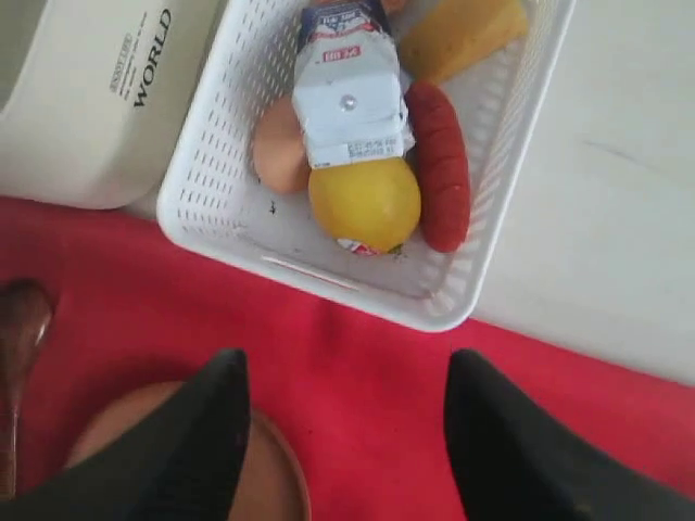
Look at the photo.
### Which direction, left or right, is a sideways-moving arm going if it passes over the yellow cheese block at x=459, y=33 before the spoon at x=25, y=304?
left

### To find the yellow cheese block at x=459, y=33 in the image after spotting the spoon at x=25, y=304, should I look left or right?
right

